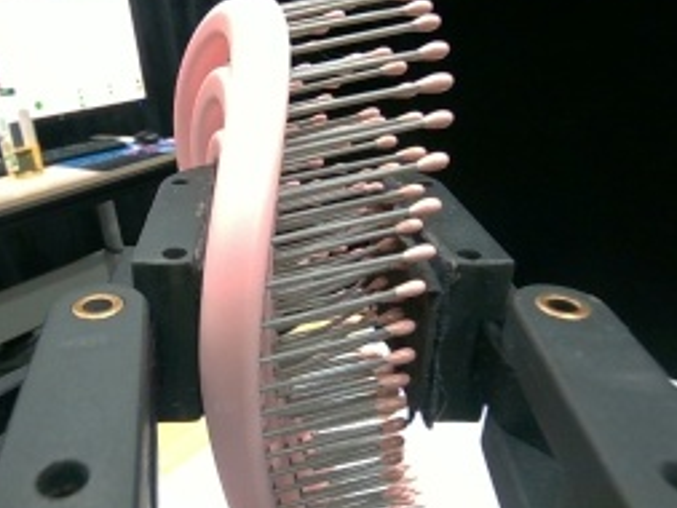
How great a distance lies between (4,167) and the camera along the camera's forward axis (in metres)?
1.353

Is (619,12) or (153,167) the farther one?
(153,167)

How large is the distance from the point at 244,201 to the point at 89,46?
67.37 inches

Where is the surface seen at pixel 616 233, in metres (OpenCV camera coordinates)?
(0.516, -0.039, 1.169)

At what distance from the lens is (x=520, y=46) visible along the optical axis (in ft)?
3.794

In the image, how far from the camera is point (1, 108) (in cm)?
119.5

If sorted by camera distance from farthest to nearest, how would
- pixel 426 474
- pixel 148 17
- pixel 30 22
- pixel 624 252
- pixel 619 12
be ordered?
1. pixel 148 17
2. pixel 30 22
3. pixel 624 252
4. pixel 619 12
5. pixel 426 474

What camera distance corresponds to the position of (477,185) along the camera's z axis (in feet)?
4.251

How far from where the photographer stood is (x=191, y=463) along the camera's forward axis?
0.474 metres

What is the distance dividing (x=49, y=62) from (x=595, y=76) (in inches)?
51.02

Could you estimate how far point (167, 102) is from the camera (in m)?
2.229

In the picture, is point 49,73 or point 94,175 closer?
point 94,175

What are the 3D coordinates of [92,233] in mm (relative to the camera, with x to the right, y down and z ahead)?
(-845, -68, 1896)

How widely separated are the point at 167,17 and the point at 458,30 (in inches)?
54.87

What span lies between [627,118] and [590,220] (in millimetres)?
200

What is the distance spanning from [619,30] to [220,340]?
1.172m

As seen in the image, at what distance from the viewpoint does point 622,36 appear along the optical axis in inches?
41.66

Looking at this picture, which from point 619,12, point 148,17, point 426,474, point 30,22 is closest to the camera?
point 426,474

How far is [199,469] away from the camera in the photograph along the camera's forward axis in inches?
18.39

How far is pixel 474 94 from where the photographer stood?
123.4 centimetres

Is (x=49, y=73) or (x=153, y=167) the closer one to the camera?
(x=153, y=167)

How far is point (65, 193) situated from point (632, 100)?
41.73 inches

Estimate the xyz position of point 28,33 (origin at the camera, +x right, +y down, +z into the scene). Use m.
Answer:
(-0.805, -0.576, 1.391)
